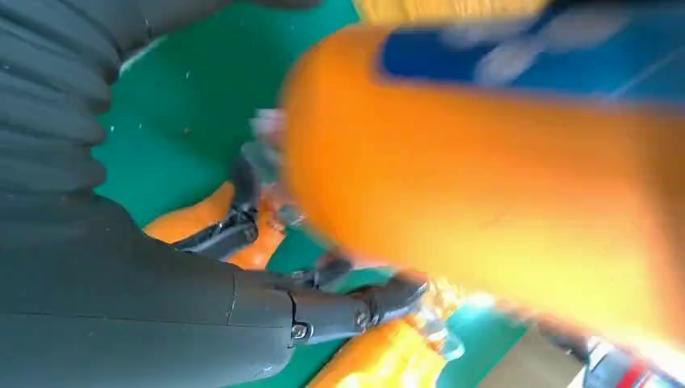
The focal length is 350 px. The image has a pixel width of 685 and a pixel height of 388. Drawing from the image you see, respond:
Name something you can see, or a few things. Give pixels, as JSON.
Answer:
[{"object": "blurred bottle", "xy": [485, 162]}]

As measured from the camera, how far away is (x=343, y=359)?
1.199 ft

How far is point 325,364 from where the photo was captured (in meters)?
0.381

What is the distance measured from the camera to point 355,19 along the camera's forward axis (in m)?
0.280

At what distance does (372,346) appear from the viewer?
367 mm

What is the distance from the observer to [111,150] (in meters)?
0.227

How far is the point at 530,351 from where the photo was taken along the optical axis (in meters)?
0.691
